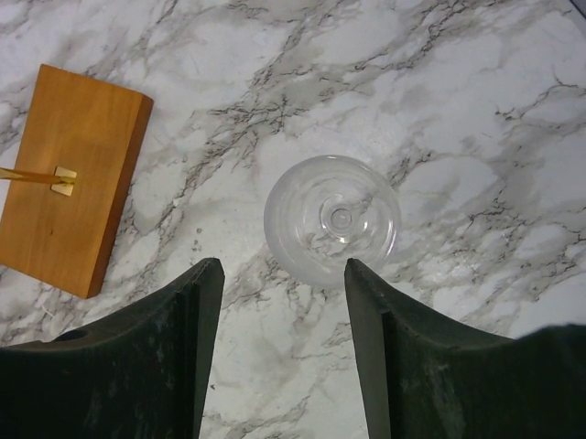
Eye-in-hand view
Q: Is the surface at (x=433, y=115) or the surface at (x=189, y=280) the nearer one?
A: the surface at (x=189, y=280)
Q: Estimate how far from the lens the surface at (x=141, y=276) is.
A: About 366 millimeters.
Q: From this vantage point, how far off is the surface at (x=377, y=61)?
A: I'd estimate 320 millimeters.
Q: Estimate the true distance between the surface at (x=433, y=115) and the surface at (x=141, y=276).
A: 321 millimeters
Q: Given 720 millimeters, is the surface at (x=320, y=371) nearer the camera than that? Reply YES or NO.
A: YES
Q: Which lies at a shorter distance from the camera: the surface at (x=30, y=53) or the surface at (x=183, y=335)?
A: The surface at (x=183, y=335) is closest.
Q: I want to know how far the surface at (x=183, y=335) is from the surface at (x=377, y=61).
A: approx 301 millimeters
